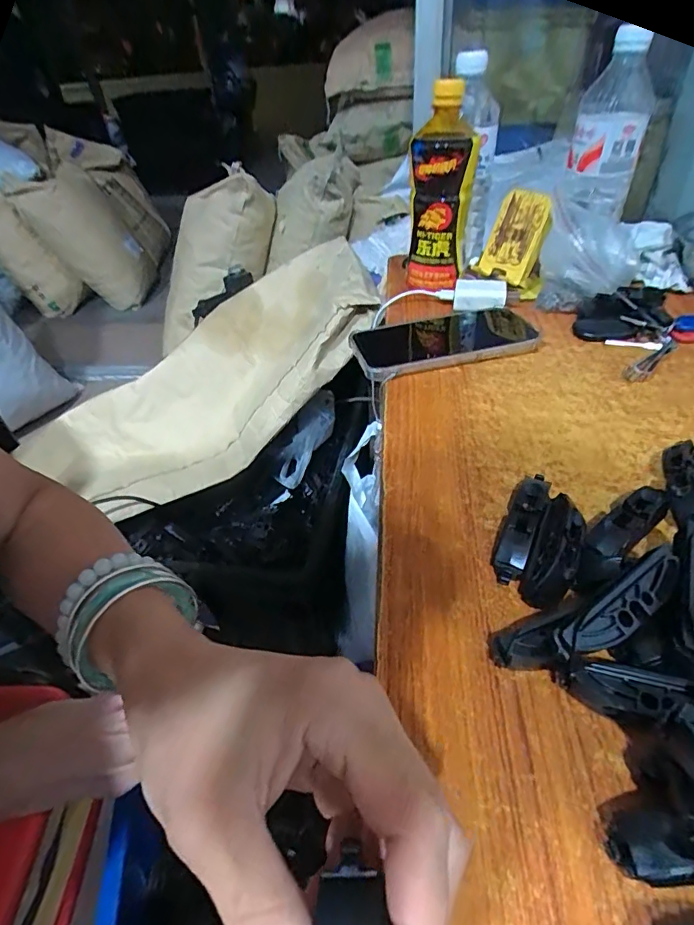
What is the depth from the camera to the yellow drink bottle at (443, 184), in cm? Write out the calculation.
Edges: (456, 77), (425, 290)
Real size across the view ≈ 23.0 cm
Size in pixels = √((456 - 425)² + (290 - 77)²) = 215 px
Focal length ≈ 480 px
Depth = focal length × real size / size in pixels = 480 × 23.0 / 215 = 51.3 cm
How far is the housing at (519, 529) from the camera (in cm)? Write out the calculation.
Edges: (540, 474), (499, 583)
Real size across the view ≈ 6.8 cm
Size in pixels = √((540 - 499)² + (583 - 474)²) = 116 px
Depth = focal length × real size / size in pixels = 480 × 6.8 / 116 = 28.1 cm
